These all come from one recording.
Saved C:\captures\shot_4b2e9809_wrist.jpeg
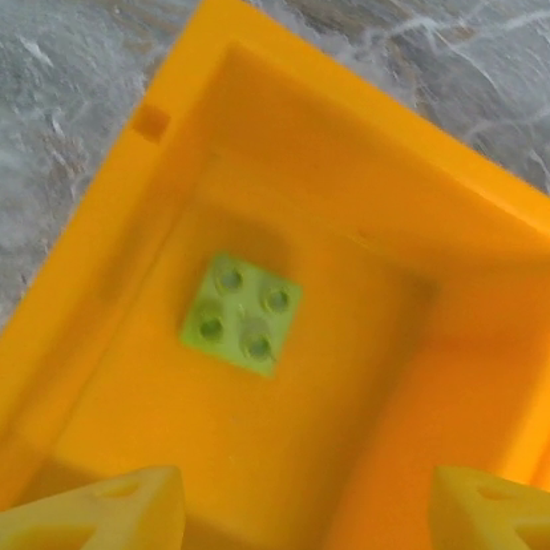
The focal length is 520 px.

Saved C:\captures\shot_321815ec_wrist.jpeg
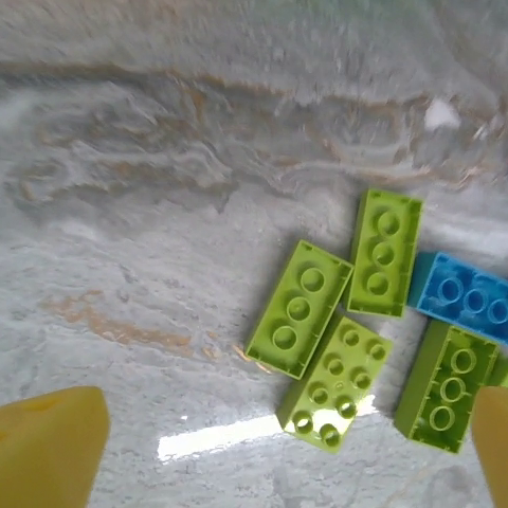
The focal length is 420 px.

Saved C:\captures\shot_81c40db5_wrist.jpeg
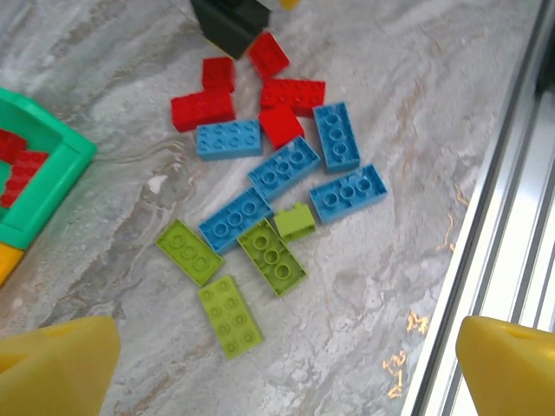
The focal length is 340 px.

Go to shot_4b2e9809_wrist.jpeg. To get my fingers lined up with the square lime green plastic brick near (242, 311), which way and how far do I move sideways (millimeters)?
21mm to the left

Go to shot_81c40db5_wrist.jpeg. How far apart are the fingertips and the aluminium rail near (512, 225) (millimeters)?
291mm

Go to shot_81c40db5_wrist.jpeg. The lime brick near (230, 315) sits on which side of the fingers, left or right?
left

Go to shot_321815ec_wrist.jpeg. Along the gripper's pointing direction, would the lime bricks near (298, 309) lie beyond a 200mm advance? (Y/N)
N

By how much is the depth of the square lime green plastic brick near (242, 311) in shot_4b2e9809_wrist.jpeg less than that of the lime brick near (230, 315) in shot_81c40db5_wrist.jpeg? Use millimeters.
114mm

